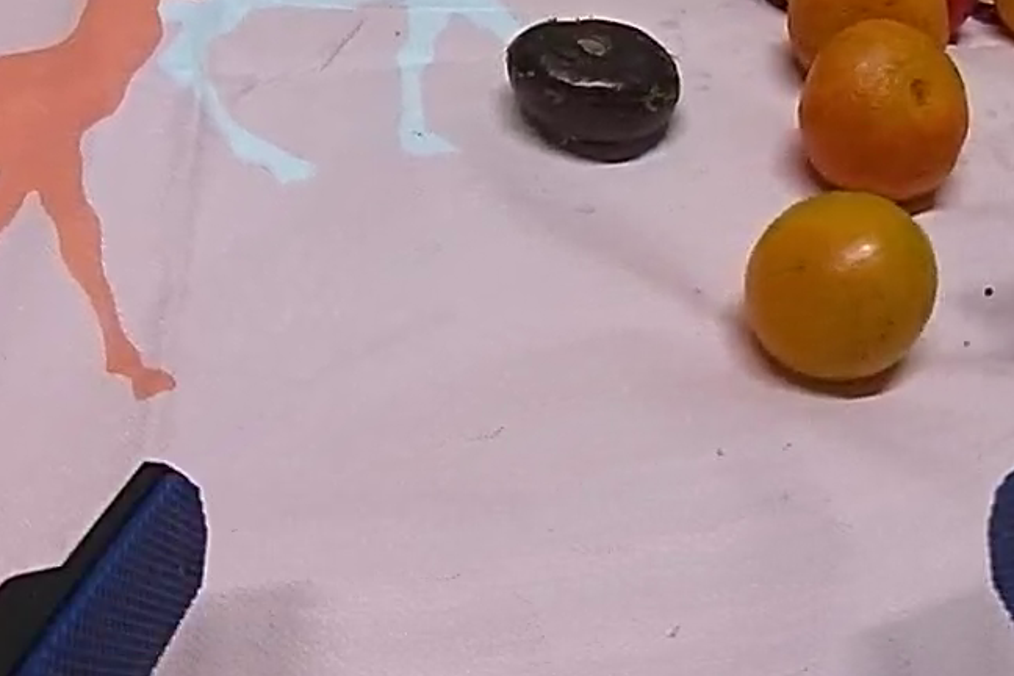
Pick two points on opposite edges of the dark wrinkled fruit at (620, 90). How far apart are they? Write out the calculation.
Actual span ≈ 4.0 cm
Edge pixels: (512, 90), (679, 90)
Span in the image = 679 − 512 = 167 px
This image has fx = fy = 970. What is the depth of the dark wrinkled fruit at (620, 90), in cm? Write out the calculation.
Distance = focal length × actual span ÷ span in the image = 970 × 4.0 ÷ 167 = 23.2 cm
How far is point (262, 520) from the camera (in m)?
0.148
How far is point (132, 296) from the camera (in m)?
0.186
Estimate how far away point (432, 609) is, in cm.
13.6
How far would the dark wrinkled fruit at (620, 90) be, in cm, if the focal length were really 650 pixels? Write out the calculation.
Distance = focal length × actual span ÷ span in the image = 650 × 4.0 ÷ 167 = 15.6 cm
